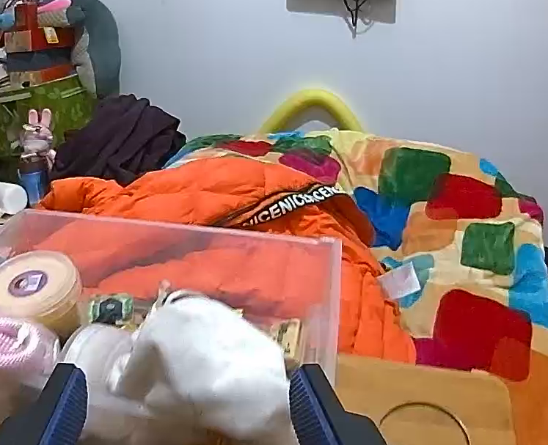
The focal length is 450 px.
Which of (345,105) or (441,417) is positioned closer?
(441,417)

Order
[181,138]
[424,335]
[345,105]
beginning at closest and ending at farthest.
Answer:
[424,335]
[181,138]
[345,105]

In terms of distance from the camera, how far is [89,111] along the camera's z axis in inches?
72.57

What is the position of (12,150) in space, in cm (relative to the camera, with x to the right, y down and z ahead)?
(-108.9, -32.9, 167.4)

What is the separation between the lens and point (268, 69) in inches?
69.55

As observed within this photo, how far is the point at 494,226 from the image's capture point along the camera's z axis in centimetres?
72.0

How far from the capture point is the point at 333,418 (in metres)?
0.093

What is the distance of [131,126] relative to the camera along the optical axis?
3.636 ft

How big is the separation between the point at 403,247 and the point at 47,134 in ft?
3.181

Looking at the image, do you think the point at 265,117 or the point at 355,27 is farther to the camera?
the point at 265,117

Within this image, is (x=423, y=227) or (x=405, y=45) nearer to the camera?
(x=423, y=227)

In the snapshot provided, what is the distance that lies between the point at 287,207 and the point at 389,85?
1.388 m

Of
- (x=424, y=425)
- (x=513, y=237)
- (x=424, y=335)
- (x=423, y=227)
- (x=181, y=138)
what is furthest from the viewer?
(x=181, y=138)

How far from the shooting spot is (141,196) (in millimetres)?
451

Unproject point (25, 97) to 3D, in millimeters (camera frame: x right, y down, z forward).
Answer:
(-945, -514, 1536)

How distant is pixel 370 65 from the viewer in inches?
65.62

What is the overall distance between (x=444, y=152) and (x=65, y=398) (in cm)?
100.6

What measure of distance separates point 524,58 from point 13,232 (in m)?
1.788

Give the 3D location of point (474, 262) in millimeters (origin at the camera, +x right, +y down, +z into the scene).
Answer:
(330, 58, 689)

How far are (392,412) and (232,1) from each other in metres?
1.723

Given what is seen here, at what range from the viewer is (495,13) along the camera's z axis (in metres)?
1.437

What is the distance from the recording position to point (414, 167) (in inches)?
37.26

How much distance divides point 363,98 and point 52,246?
1.581 metres
